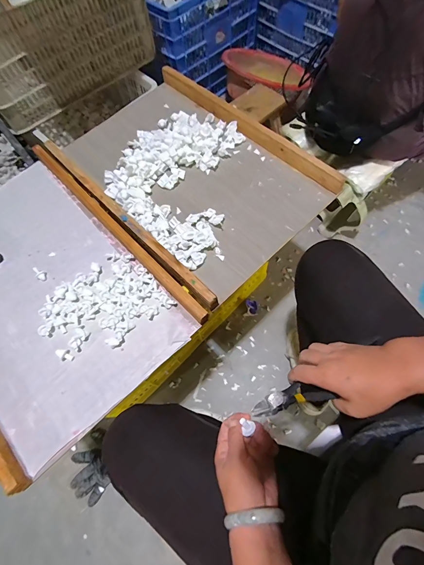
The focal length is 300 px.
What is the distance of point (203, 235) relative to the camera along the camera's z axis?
617mm

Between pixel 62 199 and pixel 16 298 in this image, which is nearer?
pixel 16 298

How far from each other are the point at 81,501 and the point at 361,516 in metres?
0.790

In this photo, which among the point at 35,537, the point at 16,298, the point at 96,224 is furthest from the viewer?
the point at 35,537

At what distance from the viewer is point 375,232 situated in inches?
41.37

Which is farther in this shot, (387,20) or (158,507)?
(387,20)

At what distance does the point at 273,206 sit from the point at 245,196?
0.067 m

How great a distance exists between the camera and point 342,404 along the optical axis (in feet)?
1.224

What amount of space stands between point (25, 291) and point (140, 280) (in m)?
0.235

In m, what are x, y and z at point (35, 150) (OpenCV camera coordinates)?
(-0.406, -0.304, 0.694)

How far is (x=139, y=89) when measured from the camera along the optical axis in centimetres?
107.9

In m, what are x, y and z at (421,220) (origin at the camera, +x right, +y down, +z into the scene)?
(0.737, -0.218, 1.062)

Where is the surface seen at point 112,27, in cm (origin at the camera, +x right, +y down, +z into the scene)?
(-30.2, -77.1, 91.4)

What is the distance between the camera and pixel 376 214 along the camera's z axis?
3.555ft

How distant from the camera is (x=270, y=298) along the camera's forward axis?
98.8 centimetres

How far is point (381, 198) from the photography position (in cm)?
110.0

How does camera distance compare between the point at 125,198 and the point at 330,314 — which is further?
the point at 125,198

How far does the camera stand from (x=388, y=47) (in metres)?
0.638

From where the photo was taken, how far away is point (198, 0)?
103.5cm

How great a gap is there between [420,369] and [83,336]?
0.515m

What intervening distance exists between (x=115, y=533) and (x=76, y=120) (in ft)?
4.748

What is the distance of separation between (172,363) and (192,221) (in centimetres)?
45.8

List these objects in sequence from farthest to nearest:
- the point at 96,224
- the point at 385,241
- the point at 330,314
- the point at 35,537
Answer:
1. the point at 385,241
2. the point at 35,537
3. the point at 96,224
4. the point at 330,314
